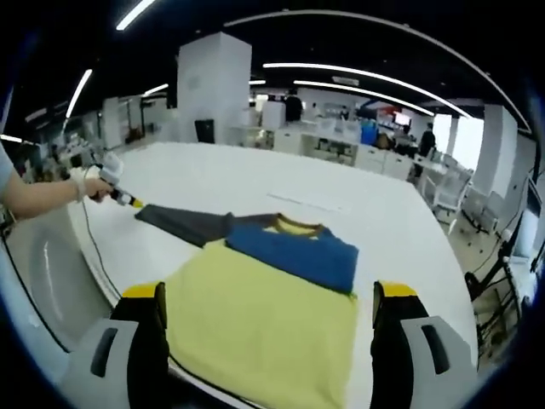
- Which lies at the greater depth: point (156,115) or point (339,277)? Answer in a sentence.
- Of point (156,115) and point (339,277), the one sitting further away is point (156,115).
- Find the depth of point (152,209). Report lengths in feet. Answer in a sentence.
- In camera coordinates, point (152,209) has a depth of 1.7 feet.
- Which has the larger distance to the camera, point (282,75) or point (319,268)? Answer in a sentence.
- Between point (282,75) and point (319,268), the one lying at greater depth is point (282,75).
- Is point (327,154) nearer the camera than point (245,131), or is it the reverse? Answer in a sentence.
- Of point (327,154) and point (245,131), the one in front from the camera's view is point (245,131).
